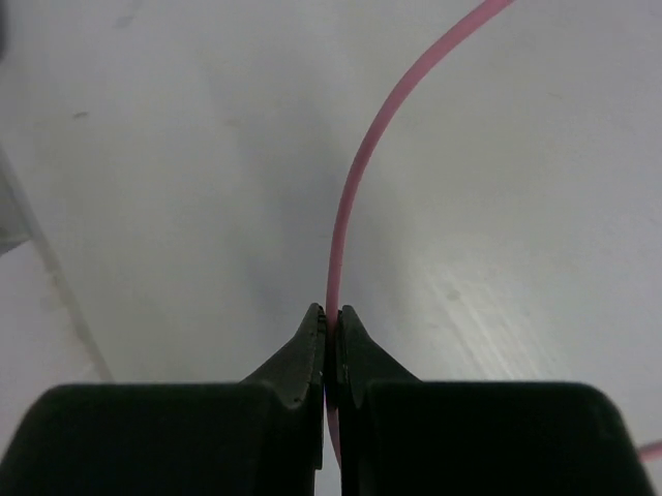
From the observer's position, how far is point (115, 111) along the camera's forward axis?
249 mm

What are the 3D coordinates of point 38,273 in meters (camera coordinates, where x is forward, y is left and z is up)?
(0.256, 0.189, -0.014)

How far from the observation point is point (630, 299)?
204 millimetres

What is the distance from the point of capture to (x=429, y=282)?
22.0 centimetres

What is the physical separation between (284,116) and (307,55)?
1.44 inches

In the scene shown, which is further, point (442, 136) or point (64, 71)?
point (64, 71)

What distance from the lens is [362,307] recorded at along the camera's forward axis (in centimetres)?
22.6

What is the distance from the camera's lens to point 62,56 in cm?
25.4

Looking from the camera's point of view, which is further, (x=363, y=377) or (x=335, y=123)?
(x=335, y=123)

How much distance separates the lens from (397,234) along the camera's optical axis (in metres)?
0.222

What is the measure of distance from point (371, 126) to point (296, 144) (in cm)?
4.4

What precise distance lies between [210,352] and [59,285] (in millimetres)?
109

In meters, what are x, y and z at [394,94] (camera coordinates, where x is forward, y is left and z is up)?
(0.222, -0.032, 0.086)

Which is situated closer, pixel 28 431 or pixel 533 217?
pixel 28 431

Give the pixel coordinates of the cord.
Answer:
[351, 186]

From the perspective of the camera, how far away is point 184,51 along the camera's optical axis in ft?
0.793

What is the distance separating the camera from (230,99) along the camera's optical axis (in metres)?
0.237
